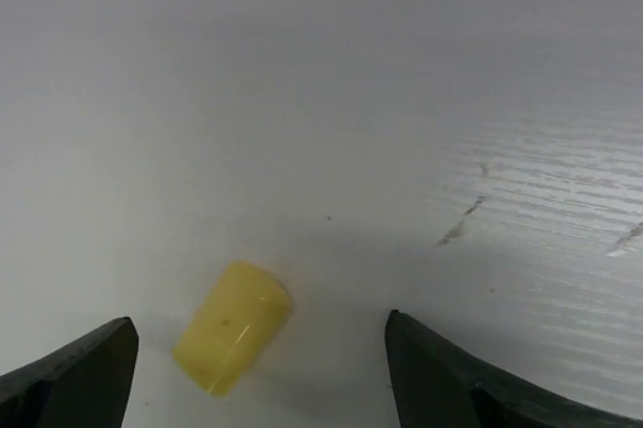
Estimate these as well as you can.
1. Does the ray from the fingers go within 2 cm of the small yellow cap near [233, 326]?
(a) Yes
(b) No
(a) Yes
